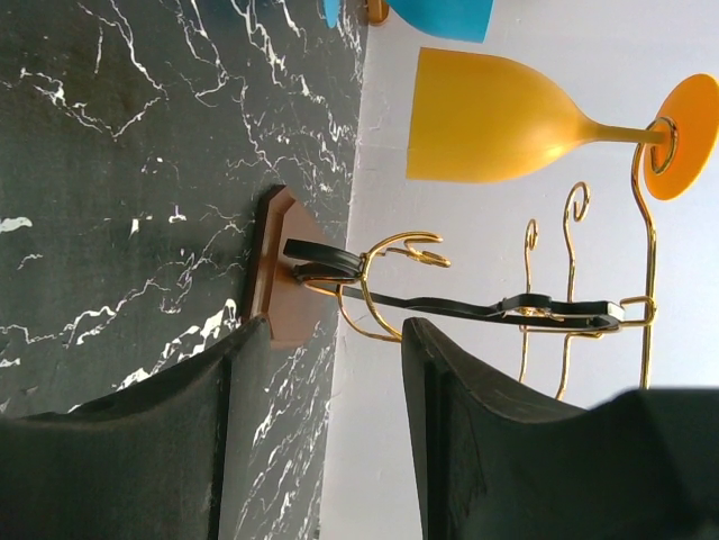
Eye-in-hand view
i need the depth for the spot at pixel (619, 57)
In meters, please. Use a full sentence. The estimated depth of the spot at pixel (619, 57) from the camera is 0.719 meters.
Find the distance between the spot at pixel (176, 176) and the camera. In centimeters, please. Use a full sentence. The spot at pixel (176, 176) is at a depth of 21.8 centimeters.
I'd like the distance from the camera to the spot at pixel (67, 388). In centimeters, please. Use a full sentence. Along the camera's viewing axis, the spot at pixel (67, 388) is 16.2 centimeters out.
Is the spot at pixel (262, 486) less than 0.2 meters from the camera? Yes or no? no
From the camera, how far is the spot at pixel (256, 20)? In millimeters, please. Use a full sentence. The spot at pixel (256, 20) lies at roughly 287 millimeters from the camera.
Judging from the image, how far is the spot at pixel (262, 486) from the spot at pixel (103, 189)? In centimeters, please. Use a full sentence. Taking depth into account, the spot at pixel (262, 486) and the spot at pixel (103, 189) are 36.4 centimeters apart.
